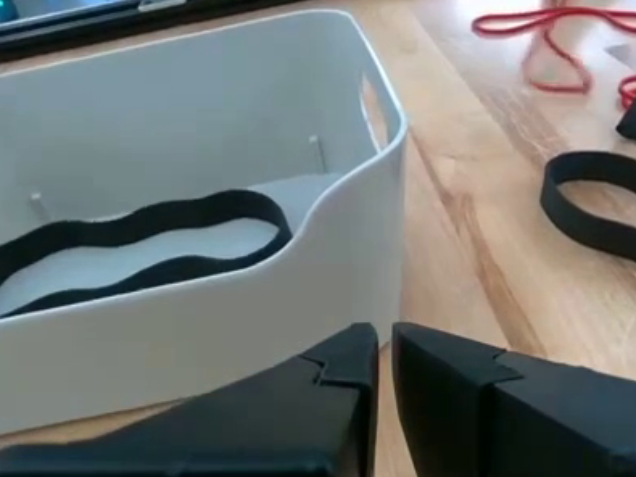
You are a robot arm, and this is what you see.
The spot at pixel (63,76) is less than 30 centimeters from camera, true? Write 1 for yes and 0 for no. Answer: 1
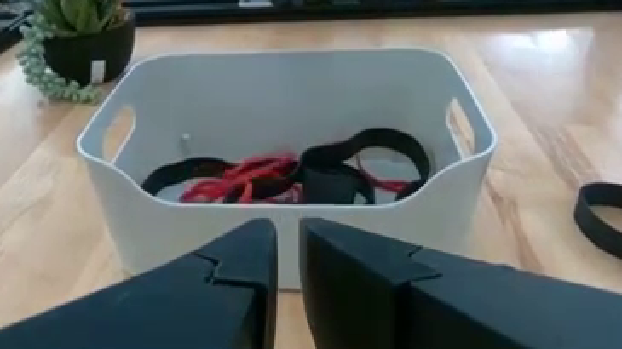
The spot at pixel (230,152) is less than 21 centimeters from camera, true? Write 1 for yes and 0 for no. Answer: 0
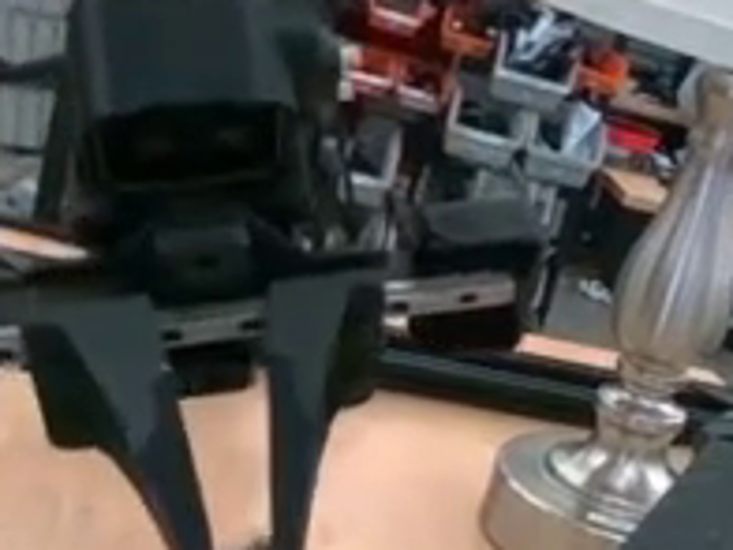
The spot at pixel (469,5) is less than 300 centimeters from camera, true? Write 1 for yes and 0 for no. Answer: 1
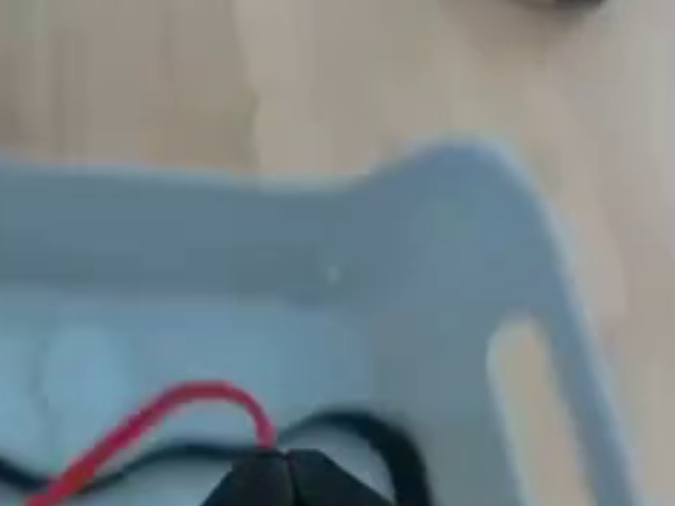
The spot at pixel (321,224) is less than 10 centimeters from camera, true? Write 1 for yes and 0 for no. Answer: 0
